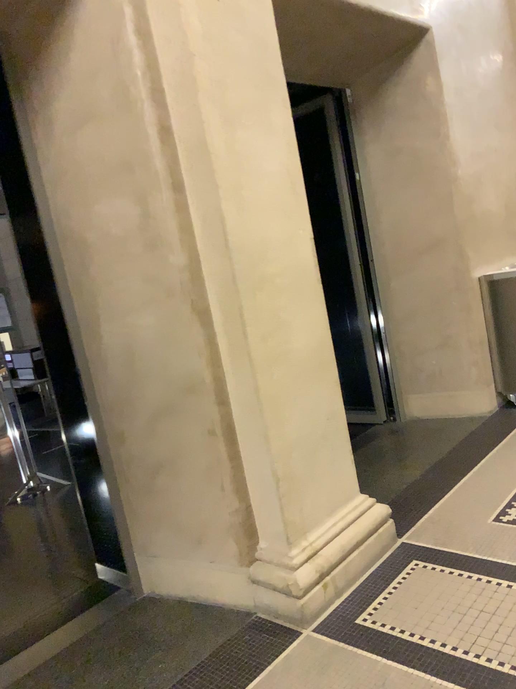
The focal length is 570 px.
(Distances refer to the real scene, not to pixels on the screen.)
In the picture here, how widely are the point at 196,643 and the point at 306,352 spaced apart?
1241 mm

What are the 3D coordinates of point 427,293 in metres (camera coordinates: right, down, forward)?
(1.26, -0.32, 4.25)

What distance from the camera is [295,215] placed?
2.50m

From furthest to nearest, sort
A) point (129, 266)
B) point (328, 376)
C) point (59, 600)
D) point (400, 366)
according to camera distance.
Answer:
1. point (400, 366)
2. point (59, 600)
3. point (328, 376)
4. point (129, 266)

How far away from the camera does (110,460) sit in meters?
2.61

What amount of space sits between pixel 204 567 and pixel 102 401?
2.81ft

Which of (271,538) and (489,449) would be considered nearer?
(271,538)

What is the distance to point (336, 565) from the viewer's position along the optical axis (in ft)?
7.84

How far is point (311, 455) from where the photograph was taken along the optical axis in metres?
2.44

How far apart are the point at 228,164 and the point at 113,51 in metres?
0.60

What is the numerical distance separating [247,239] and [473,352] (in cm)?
257

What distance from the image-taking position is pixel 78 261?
96.7 inches

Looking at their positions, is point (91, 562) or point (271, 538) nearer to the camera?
point (271, 538)

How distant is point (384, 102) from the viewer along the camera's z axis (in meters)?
4.08

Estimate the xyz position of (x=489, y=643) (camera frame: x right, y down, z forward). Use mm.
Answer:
(789, 1038, 1944)

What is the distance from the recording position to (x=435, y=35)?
13.1ft

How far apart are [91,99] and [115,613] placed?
2.20 metres

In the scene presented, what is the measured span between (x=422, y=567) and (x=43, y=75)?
8.47ft

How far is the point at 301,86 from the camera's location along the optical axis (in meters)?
4.06

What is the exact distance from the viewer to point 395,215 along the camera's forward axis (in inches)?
166

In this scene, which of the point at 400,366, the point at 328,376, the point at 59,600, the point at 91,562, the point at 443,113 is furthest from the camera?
the point at 400,366

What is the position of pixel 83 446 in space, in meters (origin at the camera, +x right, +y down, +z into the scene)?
(-0.84, 0.53, 2.78)
